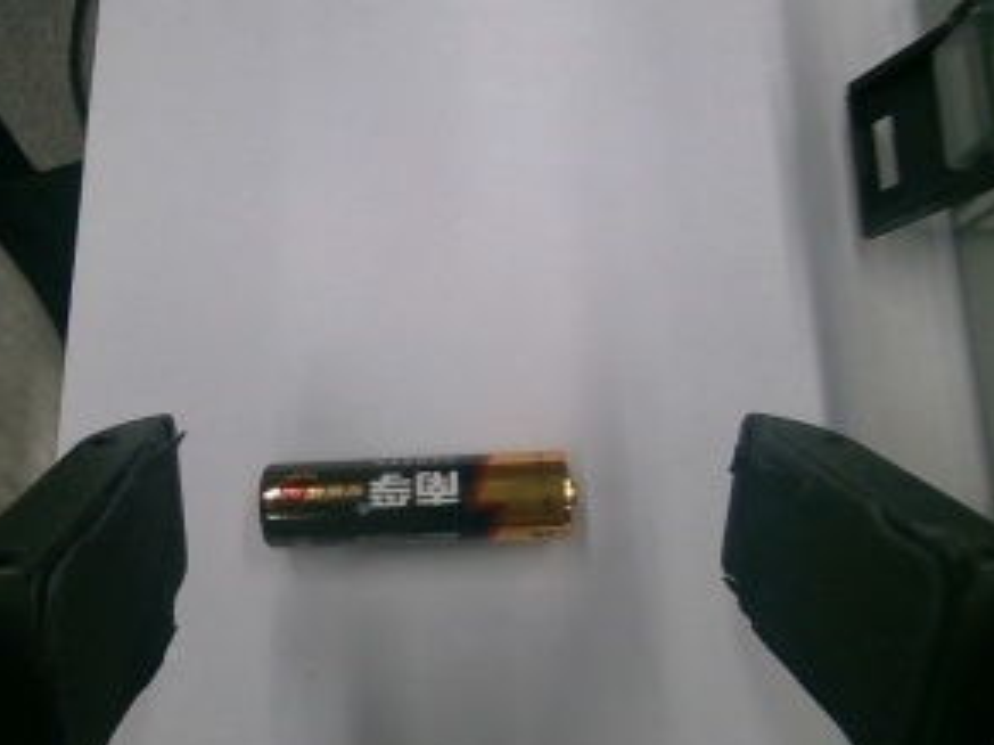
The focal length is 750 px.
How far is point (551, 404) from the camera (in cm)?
13.0
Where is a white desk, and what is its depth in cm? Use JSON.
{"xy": [438, 206], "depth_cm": 13.9}
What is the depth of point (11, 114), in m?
0.899
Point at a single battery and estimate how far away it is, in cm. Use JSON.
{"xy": [415, 500], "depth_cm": 11.6}
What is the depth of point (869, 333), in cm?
12.7
